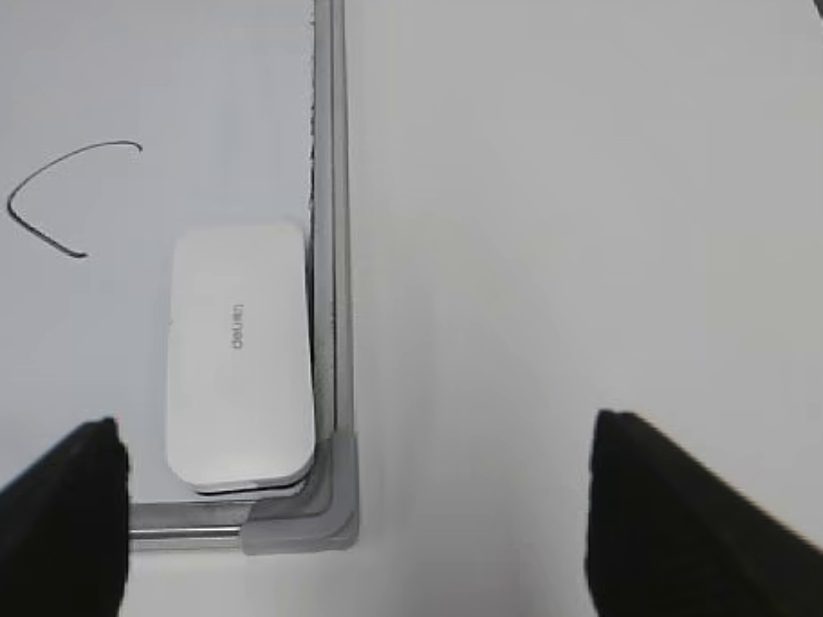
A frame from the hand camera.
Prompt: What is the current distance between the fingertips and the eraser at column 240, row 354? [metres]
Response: 0.266 metres.

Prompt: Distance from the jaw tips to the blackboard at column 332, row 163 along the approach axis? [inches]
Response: 13.4 inches.

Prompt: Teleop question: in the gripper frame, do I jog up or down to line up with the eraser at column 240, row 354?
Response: Down.

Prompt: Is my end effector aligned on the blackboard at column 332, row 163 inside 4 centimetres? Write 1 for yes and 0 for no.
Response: 0

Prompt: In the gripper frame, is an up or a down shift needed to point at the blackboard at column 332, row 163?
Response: Down.

